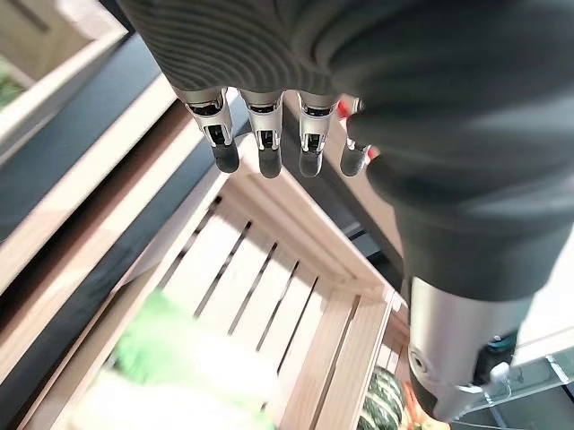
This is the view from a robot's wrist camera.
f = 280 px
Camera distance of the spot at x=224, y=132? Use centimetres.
13.8 centimetres, roughly.
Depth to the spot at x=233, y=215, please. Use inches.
About 20.5 inches.
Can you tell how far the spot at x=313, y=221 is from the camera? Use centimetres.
Roughly 46.0 centimetres from the viewpoint.
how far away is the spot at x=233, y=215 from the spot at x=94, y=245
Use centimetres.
Estimated: 27.6 centimetres.
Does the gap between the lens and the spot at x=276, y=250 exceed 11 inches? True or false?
true
